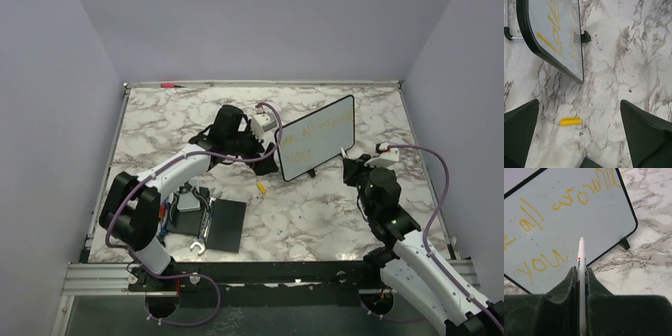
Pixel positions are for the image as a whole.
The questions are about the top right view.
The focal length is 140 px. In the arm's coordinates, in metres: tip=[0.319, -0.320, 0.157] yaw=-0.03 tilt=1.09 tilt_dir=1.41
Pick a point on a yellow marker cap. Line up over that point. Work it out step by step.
Yellow marker cap: at (571, 121)
Going straight down, the gripper lands at: (564, 108)
Error right in the image ≈ 0.012 m
Error up in the image ≈ -0.027 m
Image right, in the arm's axes = (cos(yaw), sin(yaw)) = (cos(-0.03), sin(-0.03)) = (1.000, -0.030)
Image up, in the arm's axes = (-sin(yaw), cos(yaw)) = (0.030, 1.000)
Move = error right * image right + error up * image up = 0.012 * (1.000, -0.030) + (-0.027) * (0.030, 1.000) = (0.011, -0.027) m
New position = tip + move = (0.319, -0.320) + (0.011, -0.027) = (0.330, -0.347) m
Distance to move = sqrt(0.011^2 + (-0.027)^2) = 0.029 m
Already lined up (within 0.02 m)? 0.029 >= 0.02, so no
